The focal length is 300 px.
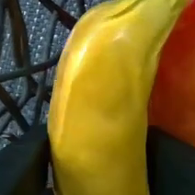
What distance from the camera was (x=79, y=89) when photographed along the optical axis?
3.08 inches

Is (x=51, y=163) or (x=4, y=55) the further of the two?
(x=4, y=55)

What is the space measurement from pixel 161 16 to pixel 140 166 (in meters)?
0.04

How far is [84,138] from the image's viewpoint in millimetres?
81

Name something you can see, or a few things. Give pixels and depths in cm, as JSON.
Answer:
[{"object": "banana", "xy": [98, 121], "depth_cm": 8.0}]

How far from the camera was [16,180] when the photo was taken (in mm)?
64

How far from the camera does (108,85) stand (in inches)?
3.09

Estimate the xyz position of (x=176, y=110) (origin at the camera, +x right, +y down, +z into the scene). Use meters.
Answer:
(0.026, 0.004, 0.100)

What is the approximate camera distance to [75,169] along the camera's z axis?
0.274 feet

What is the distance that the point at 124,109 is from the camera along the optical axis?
0.264ft

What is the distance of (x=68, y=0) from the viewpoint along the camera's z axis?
17.5 centimetres

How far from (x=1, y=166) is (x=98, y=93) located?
3.0 centimetres

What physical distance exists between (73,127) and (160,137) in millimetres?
29

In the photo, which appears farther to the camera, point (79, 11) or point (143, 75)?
point (79, 11)

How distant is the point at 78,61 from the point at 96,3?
104 mm

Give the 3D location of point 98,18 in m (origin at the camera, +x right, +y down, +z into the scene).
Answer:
(0.000, -0.021, 0.078)

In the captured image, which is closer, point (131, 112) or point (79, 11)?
point (131, 112)

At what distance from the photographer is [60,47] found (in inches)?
6.82
